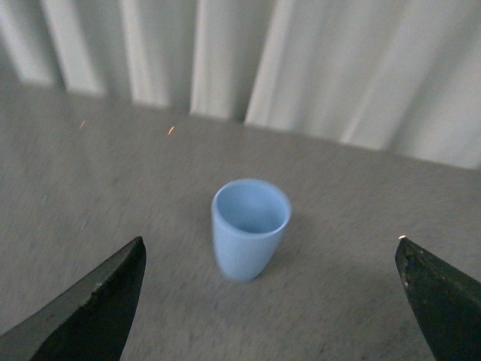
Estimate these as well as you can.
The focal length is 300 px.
[request] Distance from the end of the fingers to the blue cup, please. In cm, please.
[reply] 25.3 centimetres
